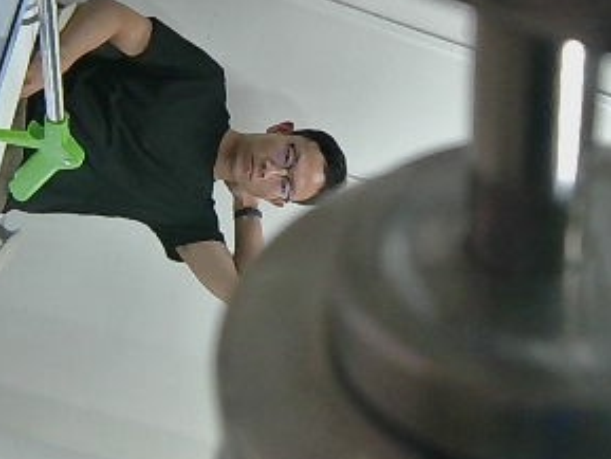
- larger camera distance the surface at x=352, y=254 or the surface at x=187, y=144: the surface at x=187, y=144
- larger camera distance the surface at x=182, y=155 or the surface at x=301, y=242: the surface at x=182, y=155
- larger camera distance the surface at x=307, y=159 or the surface at x=565, y=430: the surface at x=307, y=159
- the surface at x=322, y=443 camera range: 11.8 cm
